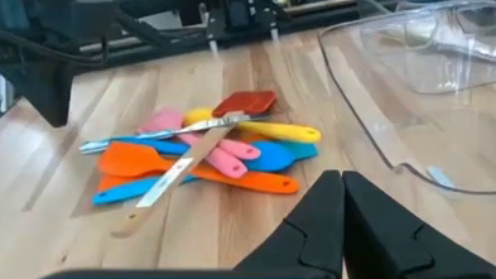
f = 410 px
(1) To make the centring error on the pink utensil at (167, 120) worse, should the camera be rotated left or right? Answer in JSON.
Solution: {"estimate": "right"}
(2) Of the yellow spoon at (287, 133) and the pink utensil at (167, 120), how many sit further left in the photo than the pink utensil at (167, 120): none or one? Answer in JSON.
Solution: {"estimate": "none"}
